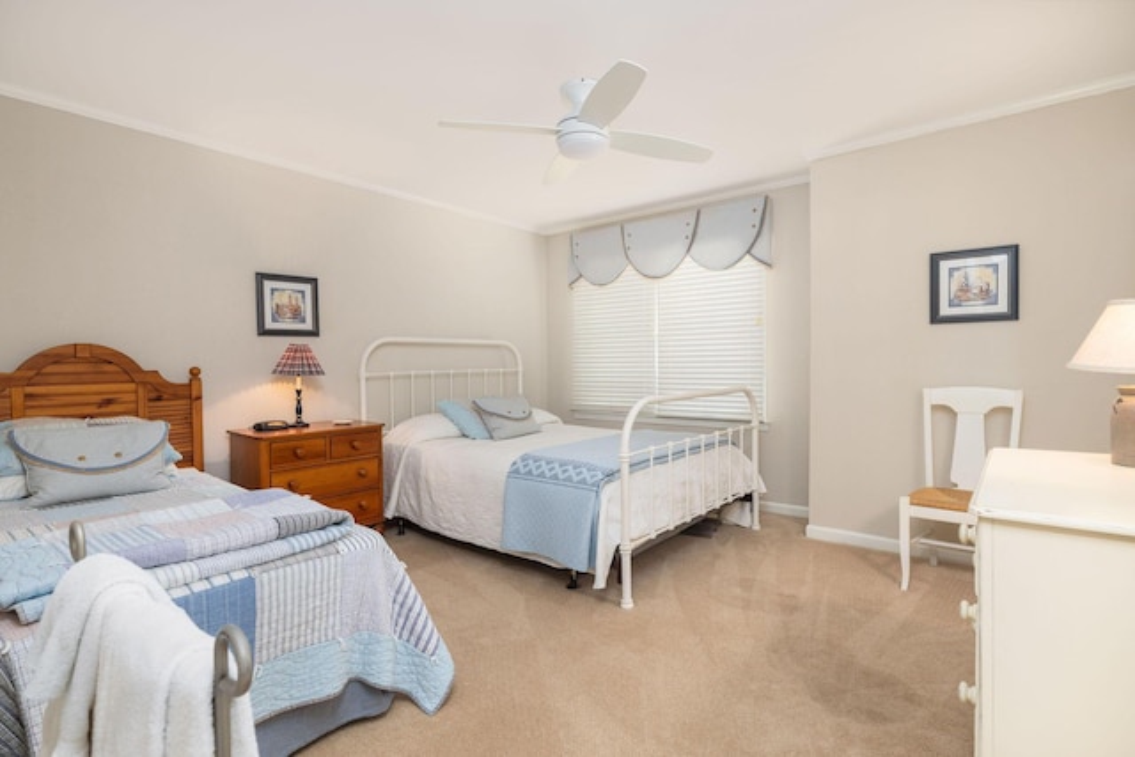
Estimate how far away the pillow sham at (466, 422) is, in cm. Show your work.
Edges: (444, 399), (485, 440)
Actual size ≈ 38.6 cm
Apparent size = sqrt((485 - 444)^2 + (440 - 399)^2) = 58 px
Focal length ≈ 580 px
Depth = focal length * actual size / apparent size = 580 * 38.6 / 58 = 386.0 cm
